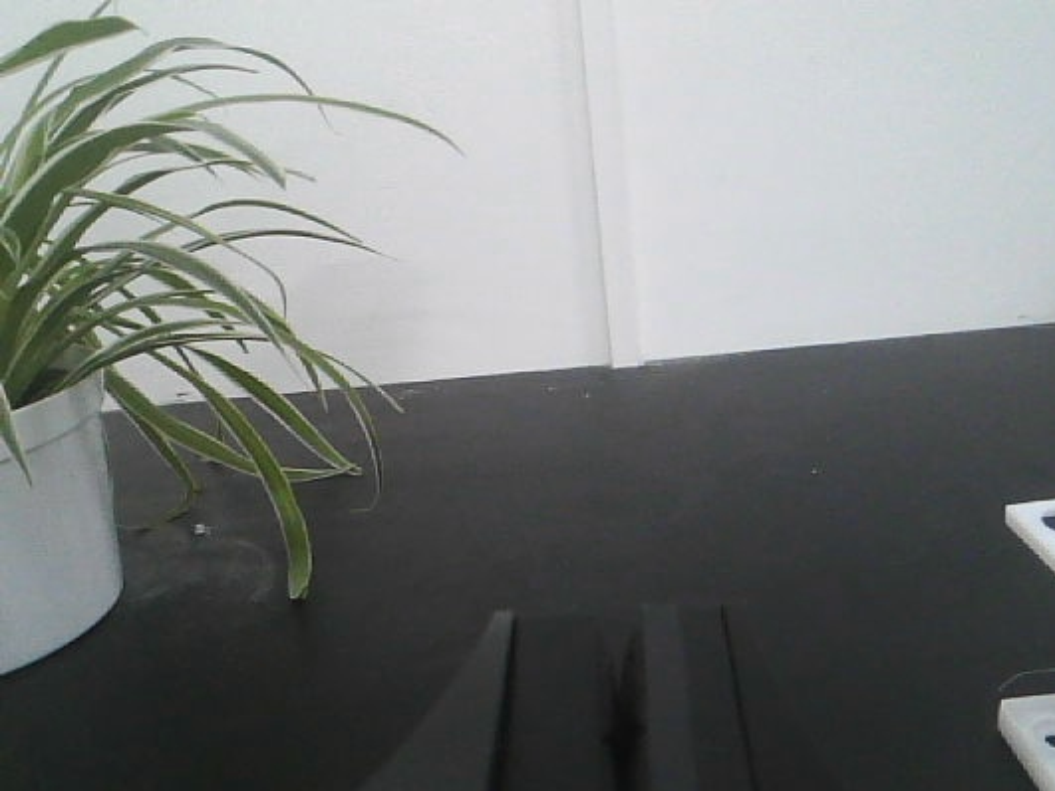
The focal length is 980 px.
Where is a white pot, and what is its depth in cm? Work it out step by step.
Location: (50, 547)
Edges: (61, 392), (61, 648)
Size in the image = 648 - 392 = 256 px
Physical size ≈ 13.0 cm
Distance = focal length * physical size / size in the image = 980 * 13.0 / 256 = 49.8 cm
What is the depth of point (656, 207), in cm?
83.1
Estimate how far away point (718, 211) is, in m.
0.836
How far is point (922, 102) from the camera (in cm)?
81.4
